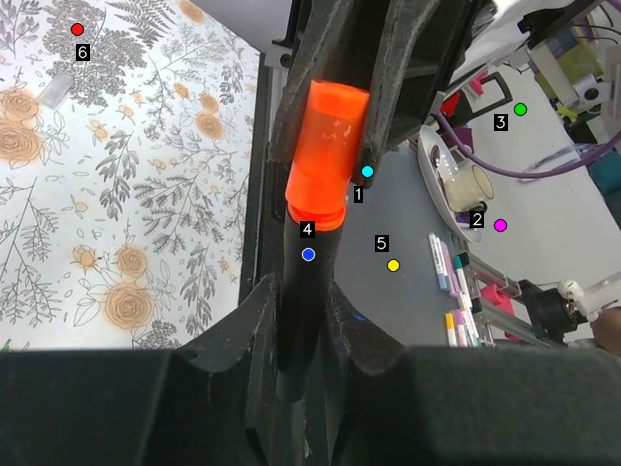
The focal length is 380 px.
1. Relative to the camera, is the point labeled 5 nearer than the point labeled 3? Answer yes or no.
Yes.
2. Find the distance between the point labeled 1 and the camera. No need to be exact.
0.09 m.
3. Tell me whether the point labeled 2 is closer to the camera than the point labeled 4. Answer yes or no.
No.
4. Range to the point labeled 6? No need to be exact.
0.41 m.
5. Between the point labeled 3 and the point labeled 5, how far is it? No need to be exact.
2.44 m.
